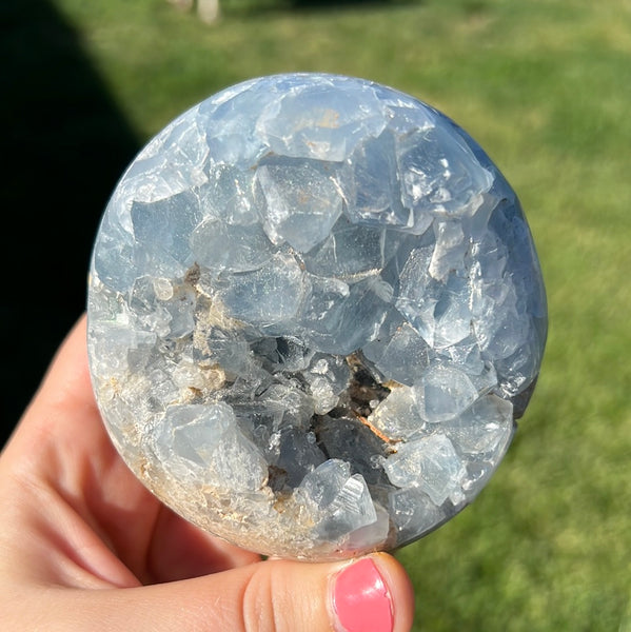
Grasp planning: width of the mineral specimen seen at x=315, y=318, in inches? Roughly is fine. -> approx. 3 inches
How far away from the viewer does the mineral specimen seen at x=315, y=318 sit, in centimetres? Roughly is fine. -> approx. 23 centimetres
